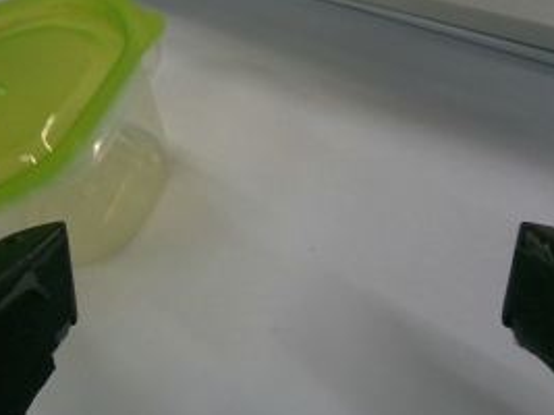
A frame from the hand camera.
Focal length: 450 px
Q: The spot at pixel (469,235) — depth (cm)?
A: About 14.7 cm
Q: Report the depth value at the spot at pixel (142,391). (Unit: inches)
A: About 5.5 in
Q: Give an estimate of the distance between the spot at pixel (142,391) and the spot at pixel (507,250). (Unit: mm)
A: About 122 mm
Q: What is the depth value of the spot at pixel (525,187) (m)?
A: About 0.151 m
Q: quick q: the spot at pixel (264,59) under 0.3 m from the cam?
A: Yes
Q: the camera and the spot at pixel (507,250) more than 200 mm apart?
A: No
